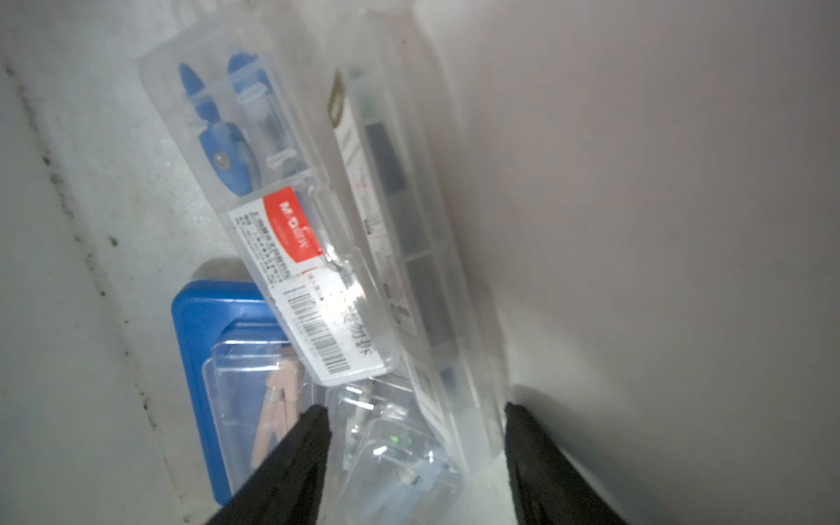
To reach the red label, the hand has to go left.
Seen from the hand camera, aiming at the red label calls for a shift up.
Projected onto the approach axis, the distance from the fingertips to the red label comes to 1.5 centimetres.
